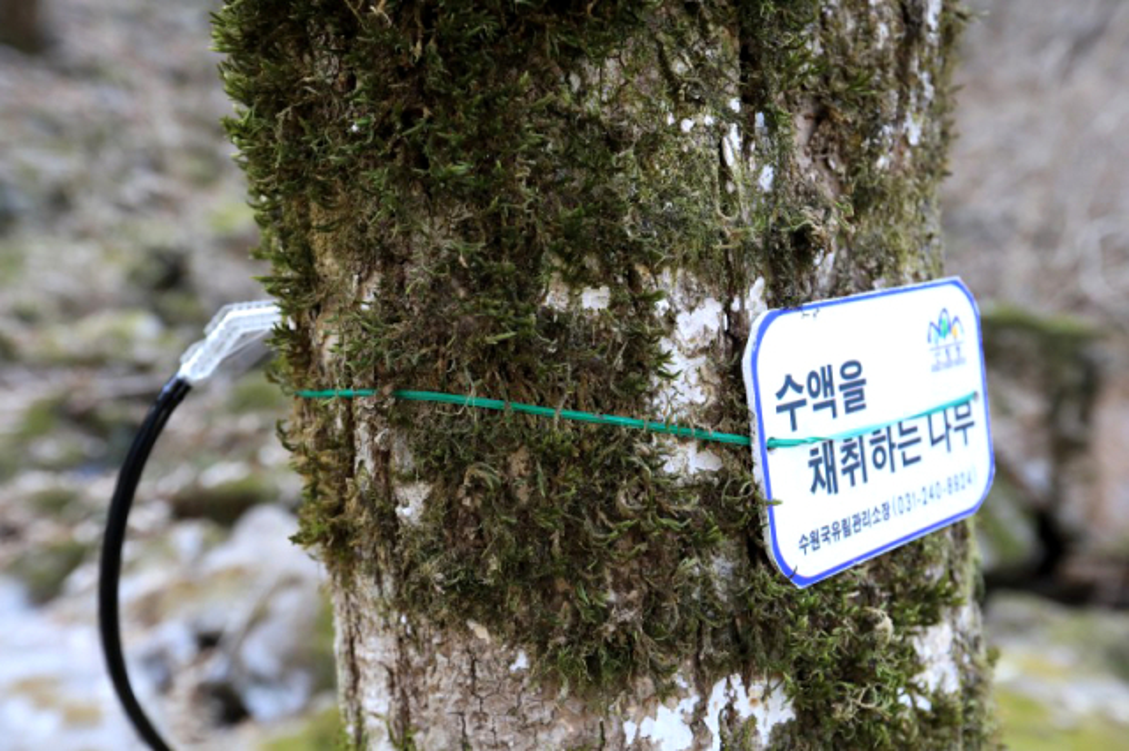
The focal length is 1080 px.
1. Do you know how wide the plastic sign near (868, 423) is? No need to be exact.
12 centimetres
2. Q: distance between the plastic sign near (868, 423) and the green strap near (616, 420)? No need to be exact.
10 centimetres
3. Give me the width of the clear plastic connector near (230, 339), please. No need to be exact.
2 centimetres
